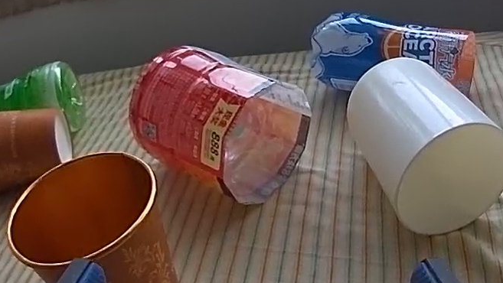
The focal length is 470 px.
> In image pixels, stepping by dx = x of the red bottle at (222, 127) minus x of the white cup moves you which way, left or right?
left
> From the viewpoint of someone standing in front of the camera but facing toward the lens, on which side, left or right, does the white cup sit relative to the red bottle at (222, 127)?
left
